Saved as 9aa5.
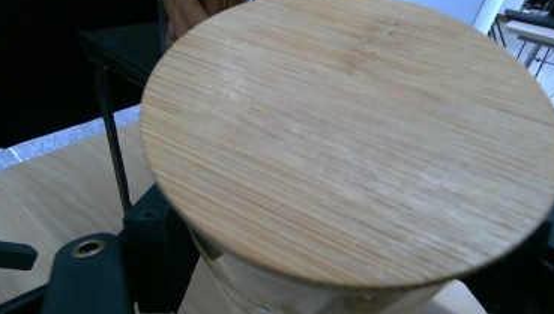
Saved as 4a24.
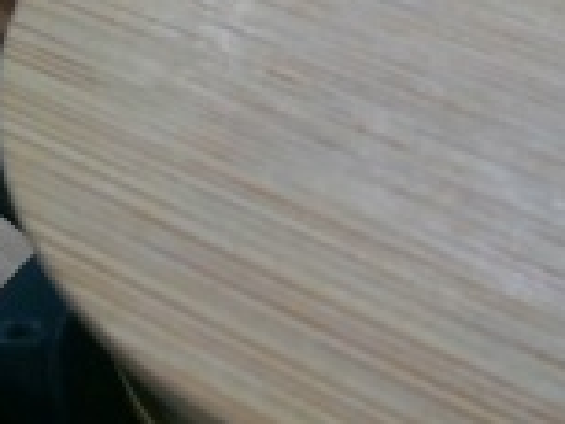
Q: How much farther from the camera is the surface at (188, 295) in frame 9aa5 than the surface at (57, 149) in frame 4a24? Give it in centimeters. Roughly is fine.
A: 28 cm.
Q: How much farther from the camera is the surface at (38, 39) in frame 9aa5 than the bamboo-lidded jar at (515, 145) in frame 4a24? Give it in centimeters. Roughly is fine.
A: 98 cm.
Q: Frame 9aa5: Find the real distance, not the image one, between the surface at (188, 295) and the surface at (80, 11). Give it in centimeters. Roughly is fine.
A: Approximately 110 cm.
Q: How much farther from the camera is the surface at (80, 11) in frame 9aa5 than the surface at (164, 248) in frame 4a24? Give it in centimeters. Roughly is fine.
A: 103 cm.
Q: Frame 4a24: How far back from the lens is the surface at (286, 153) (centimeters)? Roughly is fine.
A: Approximately 4 cm.
